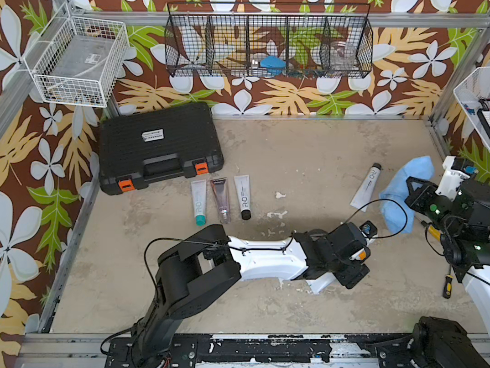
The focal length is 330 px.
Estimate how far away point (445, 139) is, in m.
1.226
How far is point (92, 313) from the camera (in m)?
0.815
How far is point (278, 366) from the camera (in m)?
0.747
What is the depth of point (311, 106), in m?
1.241
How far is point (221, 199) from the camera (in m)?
1.015
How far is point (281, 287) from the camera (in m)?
0.853
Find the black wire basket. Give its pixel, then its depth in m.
(210, 41), 0.992 m
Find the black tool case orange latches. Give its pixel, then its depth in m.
(140, 149), 1.059 m
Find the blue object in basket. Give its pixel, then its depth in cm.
(273, 65), 96.4 cm
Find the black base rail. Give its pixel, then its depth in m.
(395, 353), 0.757 m
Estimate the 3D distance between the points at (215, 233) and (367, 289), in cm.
53.5
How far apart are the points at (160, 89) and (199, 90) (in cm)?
13.8
